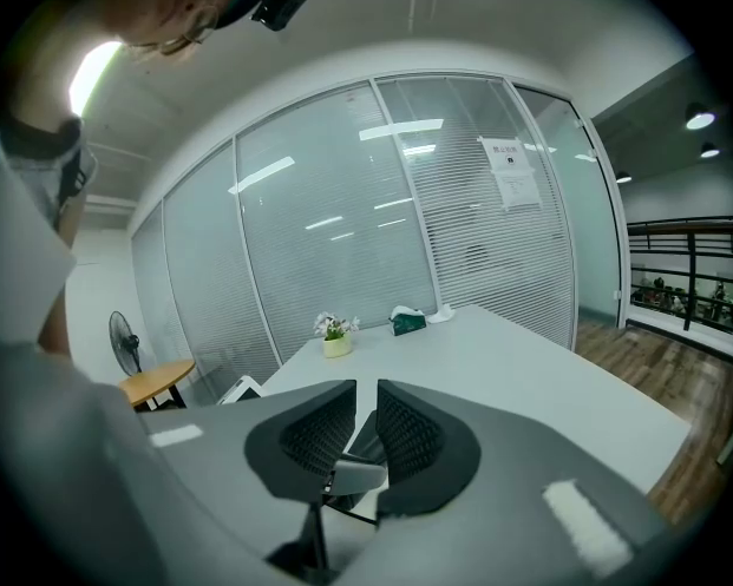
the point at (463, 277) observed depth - 88.8 centimetres.
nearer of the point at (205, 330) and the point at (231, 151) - The point at (231, 151).
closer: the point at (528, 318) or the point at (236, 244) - The point at (528, 318).
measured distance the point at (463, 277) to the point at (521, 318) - 48.0 centimetres.
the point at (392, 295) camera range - 95.4 centimetres.
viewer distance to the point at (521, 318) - 87.2 centimetres.
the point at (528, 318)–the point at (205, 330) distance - 232.3 centimetres.
